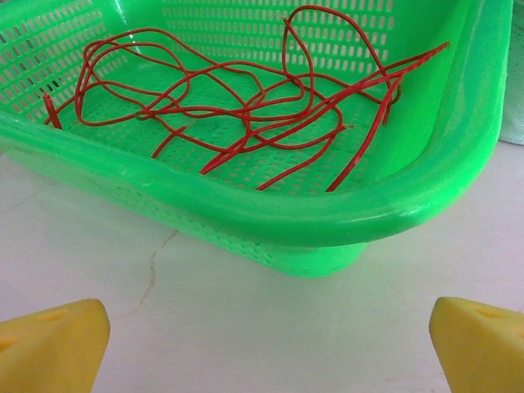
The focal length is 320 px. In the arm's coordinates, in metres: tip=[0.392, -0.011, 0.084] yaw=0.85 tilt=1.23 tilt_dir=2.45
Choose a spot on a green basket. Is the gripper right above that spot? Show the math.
Green basket: at (300, 229)
Spot straight below the gripper: (284, 383)
Gap right in the image ≈ 0.011 m
Gap up in the image ≈ 0.012 m
Image right, in the arm's axes = (cos(yaw), sin(yaw)) = (cos(0.85), sin(0.85)) = (0.660, 0.751)
Image up, in the arm's axes = (-sin(yaw), cos(yaw)) = (-0.751, 0.660)
Move = gap right · image right + gap up · image up = 0.011 · (0.660, 0.751) + 0.012 · (-0.751, 0.660) = (-0.002, 0.016) m
Target = tip + move = (0.392, -0.011) + (-0.002, 0.016) = (0.390, 0.005) m
Distance to move = √((-0.002)² + 0.016²) = 0.016 m
Lined up (within 0.02 m)? 0.016 < 0.02, so yes
